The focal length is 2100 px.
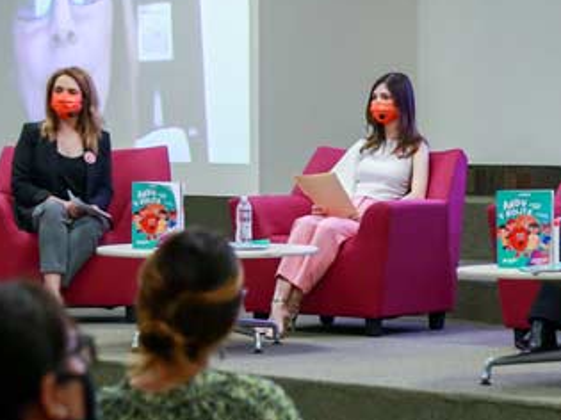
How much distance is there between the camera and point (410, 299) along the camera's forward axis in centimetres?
831

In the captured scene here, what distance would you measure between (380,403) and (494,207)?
1077 millimetres

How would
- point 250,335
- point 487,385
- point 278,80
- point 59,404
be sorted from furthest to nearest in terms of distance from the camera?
point 278,80 > point 250,335 > point 487,385 > point 59,404

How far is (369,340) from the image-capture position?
807 centimetres

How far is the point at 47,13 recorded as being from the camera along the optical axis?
10912 mm

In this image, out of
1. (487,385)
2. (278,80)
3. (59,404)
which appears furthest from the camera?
(278,80)

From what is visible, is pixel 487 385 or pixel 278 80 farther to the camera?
pixel 278 80

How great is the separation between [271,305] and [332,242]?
337 millimetres

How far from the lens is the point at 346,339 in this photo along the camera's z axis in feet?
26.8

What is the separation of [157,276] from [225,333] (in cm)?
13

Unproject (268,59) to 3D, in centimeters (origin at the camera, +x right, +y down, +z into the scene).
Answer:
(-6, -70, 988)

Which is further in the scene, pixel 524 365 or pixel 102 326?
pixel 102 326

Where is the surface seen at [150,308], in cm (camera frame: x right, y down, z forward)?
(-19, 14, 306)

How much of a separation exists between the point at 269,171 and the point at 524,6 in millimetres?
1468

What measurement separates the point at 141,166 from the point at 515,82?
6.53 feet

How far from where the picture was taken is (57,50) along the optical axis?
10.9 metres

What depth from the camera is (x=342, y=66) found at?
10.2 m

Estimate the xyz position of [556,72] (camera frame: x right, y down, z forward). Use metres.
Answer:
(1.31, -0.66, 9.92)

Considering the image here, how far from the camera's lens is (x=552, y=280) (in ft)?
20.7

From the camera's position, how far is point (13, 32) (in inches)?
437

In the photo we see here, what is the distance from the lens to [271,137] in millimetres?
9909

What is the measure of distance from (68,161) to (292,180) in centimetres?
156
